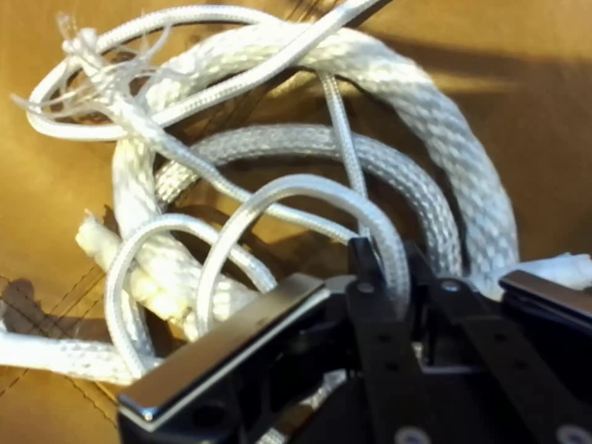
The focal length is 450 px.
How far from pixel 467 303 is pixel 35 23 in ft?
0.680

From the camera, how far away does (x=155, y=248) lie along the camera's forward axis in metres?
0.191

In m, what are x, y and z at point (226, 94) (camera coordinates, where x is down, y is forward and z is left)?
(-0.052, 0.183, 0.028)

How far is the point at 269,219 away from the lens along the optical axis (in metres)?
0.199

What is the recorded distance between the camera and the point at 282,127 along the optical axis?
190mm

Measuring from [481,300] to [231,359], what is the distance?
7.5 cm

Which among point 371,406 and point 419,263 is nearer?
point 371,406

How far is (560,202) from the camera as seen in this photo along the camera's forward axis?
181 millimetres

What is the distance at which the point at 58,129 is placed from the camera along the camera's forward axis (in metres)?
0.193

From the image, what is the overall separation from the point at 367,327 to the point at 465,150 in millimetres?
100

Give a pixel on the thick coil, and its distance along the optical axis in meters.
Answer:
[448,129], 0.176 meters

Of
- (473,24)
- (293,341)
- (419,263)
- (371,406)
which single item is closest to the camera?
(371,406)

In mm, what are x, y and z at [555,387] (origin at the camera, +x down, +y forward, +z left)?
(32, 86, -50)

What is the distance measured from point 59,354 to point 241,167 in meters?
0.104

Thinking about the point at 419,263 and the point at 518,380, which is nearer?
the point at 518,380

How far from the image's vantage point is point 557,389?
0.278 feet

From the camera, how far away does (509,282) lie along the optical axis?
127mm

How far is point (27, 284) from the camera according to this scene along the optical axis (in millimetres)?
204
